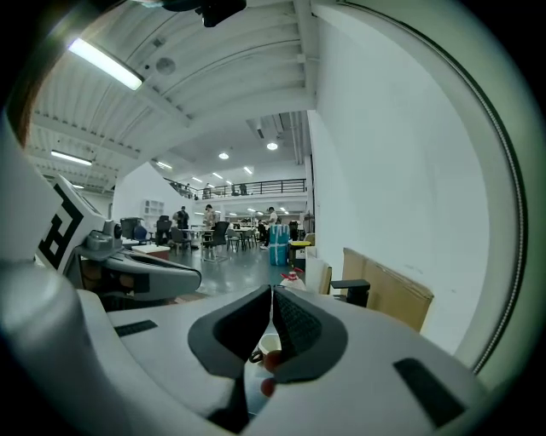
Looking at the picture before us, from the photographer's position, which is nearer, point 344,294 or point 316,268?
point 344,294

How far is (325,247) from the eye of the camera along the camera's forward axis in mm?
1414

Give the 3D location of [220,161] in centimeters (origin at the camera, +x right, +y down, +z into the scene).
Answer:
(-247.6, -286.4, 553.3)

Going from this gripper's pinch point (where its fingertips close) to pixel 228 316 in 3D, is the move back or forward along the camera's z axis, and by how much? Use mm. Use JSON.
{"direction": "back", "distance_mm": 50}

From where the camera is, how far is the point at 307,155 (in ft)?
19.437

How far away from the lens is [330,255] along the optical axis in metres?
1.130

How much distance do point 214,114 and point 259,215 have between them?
453.0 centimetres

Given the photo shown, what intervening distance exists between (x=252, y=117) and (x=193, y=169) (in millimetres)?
5516

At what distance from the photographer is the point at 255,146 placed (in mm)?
5274

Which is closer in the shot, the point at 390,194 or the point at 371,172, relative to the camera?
the point at 390,194

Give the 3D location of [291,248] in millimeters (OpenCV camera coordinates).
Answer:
(396, 571, 2657)

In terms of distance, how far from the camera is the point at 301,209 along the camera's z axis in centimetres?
610.3

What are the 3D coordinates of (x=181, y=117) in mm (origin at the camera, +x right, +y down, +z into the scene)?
(-1505, -1725, 1494)

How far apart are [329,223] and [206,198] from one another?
19.454ft

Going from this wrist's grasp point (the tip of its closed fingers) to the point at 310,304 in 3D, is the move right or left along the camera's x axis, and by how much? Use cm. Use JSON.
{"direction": "right", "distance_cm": 3.1}

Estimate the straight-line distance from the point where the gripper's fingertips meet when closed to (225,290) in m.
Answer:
1.977

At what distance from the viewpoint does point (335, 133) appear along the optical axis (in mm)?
787

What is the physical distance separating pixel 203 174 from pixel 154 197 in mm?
2541

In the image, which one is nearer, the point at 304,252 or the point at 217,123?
the point at 217,123

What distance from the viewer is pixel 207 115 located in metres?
1.558

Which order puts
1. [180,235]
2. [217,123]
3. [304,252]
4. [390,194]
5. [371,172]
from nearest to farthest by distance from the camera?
[390,194], [371,172], [217,123], [304,252], [180,235]

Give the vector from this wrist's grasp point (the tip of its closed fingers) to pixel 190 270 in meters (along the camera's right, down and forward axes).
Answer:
(-0.094, 0.007, 0.030)

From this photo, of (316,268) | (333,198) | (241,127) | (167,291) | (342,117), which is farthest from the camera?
(241,127)

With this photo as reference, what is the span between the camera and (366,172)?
42.8 centimetres

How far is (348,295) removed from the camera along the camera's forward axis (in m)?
0.285

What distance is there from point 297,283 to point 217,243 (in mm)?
2585

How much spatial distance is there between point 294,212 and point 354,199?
558.4 centimetres
